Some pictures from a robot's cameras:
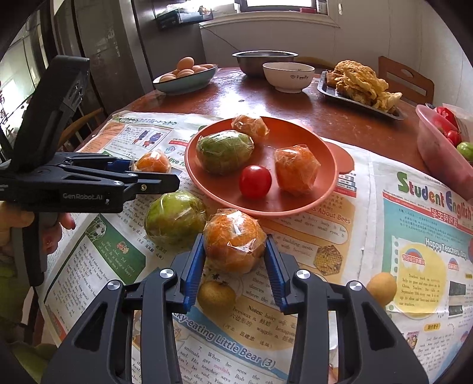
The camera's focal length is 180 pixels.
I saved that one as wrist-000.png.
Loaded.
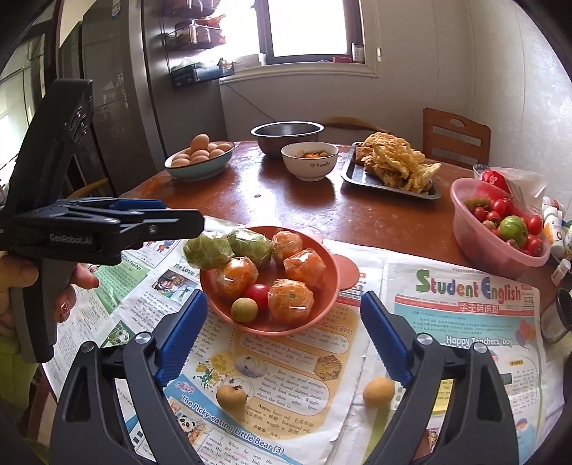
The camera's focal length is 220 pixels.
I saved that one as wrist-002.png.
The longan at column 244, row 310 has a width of 2.4 cm.
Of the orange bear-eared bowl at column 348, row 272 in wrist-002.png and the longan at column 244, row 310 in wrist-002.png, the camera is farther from the orange bear-eared bowl.
